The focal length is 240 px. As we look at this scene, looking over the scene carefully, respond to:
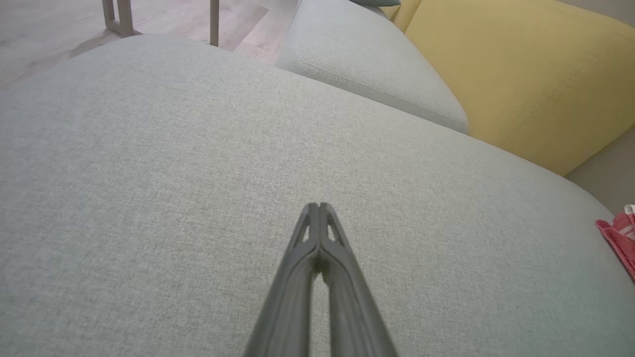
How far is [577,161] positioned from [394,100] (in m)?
0.57

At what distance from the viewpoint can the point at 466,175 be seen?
33.3 cm

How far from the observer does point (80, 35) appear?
889 mm

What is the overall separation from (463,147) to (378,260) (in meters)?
0.31

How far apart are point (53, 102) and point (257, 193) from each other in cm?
20.8

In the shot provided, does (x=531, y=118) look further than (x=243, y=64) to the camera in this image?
Yes

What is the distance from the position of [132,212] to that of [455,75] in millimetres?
1026

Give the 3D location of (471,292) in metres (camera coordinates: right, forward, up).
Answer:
(0.138, 0.213, -0.092)

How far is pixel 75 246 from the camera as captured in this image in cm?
14.3

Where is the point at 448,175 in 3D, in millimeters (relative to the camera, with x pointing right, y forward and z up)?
(172, 317, 18)

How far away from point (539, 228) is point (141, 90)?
1.663 ft

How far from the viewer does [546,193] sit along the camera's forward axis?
15.81 inches

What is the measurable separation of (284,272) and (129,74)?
0.32 meters

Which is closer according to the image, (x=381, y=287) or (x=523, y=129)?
(x=381, y=287)

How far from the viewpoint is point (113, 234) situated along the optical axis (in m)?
0.15

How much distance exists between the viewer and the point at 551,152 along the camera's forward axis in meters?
0.63

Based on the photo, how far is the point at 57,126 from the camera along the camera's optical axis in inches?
7.51

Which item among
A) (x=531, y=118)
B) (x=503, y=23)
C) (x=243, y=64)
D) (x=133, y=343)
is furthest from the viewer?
(x=503, y=23)

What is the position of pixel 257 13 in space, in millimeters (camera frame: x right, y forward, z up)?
(-454, 1806, 1338)

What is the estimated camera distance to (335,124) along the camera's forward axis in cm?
31.2

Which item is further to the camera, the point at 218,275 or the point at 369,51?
the point at 369,51

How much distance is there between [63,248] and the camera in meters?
0.14

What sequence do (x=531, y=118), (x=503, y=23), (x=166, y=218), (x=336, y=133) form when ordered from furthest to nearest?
(x=503, y=23), (x=531, y=118), (x=336, y=133), (x=166, y=218)
